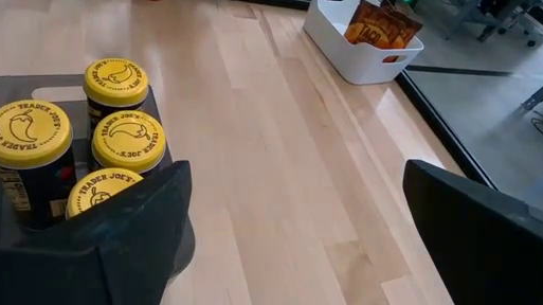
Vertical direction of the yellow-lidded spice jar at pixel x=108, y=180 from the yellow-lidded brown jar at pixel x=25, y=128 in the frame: down
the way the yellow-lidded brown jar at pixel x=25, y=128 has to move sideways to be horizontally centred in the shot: right.
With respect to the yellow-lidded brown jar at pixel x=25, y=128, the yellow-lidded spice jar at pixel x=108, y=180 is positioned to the right in the frame.
